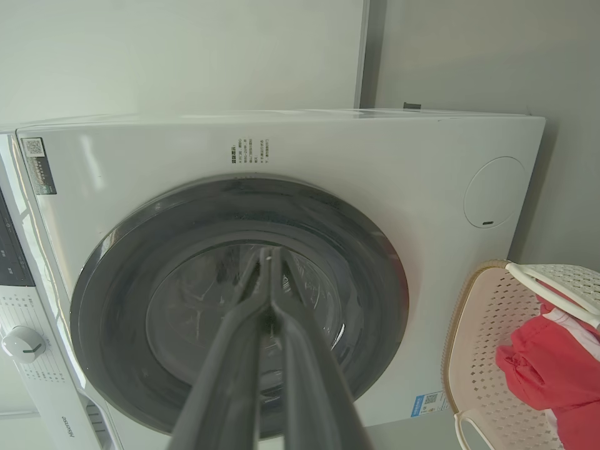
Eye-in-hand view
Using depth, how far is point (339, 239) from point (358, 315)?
13.5 cm
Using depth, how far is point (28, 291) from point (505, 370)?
74.4 cm
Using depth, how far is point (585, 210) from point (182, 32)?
96.9 cm
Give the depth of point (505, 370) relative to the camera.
47.5 cm
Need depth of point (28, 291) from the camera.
43.2 cm
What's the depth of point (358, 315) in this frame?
47.4 cm
